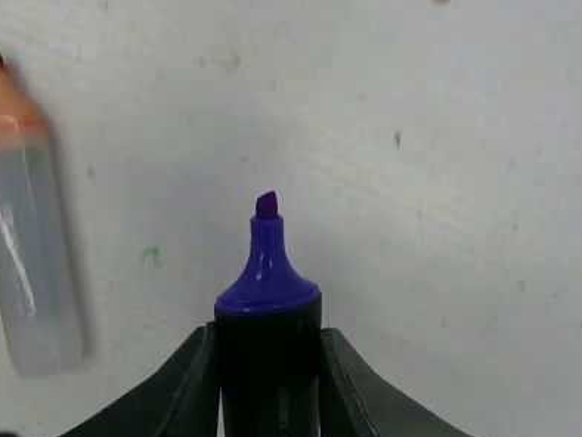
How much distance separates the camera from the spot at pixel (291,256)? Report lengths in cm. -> The spot at pixel (291,256) sits about 19.4 cm away.
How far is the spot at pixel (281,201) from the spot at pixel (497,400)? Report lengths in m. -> I get 0.104 m.
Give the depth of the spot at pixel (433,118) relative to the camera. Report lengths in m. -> Maybe 0.192 m.
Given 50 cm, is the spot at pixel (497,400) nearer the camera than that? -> yes
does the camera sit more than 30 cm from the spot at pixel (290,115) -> no
